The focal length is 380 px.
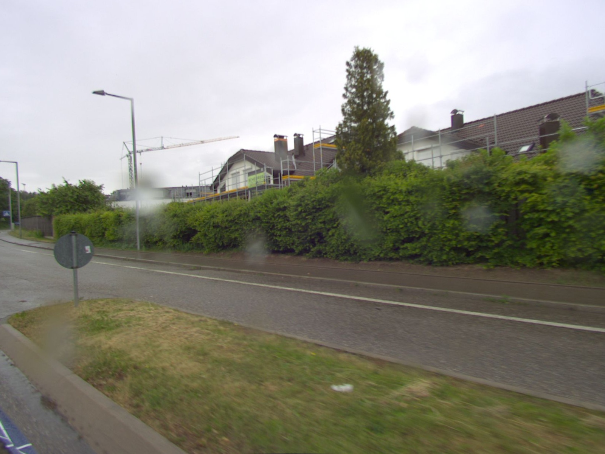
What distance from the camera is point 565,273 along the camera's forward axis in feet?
27.7

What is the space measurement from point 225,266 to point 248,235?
148 centimetres

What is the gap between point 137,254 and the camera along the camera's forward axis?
1973 cm

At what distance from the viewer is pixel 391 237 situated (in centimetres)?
1122

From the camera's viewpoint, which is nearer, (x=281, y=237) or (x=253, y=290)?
(x=253, y=290)

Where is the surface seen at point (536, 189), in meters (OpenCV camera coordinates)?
(5.57, -0.86, 9.15)

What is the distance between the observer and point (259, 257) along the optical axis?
14.6 m

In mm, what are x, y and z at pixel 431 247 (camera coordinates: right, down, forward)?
(3514, 543, 10415)

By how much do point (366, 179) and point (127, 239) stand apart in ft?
50.6

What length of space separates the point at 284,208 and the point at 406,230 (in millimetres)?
4817

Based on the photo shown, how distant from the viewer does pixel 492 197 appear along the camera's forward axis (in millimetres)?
9691

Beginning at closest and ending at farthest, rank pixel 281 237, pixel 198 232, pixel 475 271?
1. pixel 475 271
2. pixel 281 237
3. pixel 198 232

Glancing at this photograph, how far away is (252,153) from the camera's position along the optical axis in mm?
30012

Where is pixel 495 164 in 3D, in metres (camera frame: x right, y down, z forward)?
(5.49, -1.75, 10.90)

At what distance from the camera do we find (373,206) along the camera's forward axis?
1150 cm

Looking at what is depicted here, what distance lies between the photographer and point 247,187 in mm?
29017

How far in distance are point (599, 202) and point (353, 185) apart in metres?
7.03

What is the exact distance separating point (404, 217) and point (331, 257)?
9.65 feet

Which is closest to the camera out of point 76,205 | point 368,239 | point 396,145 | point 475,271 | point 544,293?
point 544,293

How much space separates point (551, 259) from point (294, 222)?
764cm

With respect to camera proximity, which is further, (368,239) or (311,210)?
(311,210)

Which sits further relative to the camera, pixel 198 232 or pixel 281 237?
pixel 198 232

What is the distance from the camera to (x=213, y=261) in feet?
50.7
